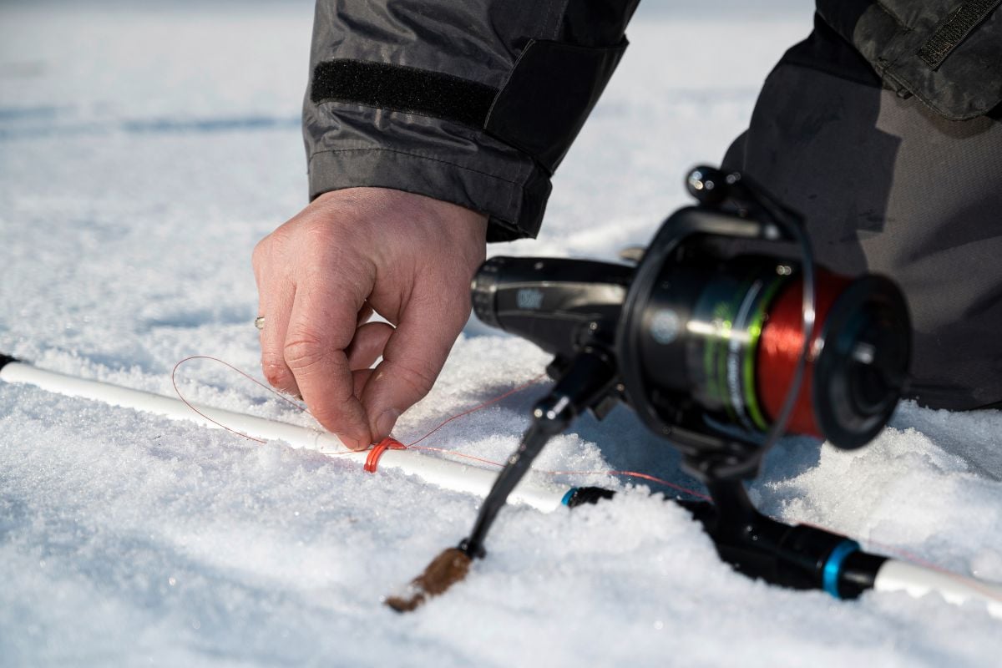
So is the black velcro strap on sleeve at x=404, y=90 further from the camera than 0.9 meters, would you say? no
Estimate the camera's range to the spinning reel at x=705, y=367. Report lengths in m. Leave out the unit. 0.405
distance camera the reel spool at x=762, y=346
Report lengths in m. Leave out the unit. 0.397
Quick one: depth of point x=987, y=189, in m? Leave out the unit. 0.573
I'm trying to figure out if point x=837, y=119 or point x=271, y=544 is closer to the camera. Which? point x=271, y=544
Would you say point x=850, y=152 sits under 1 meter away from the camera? yes
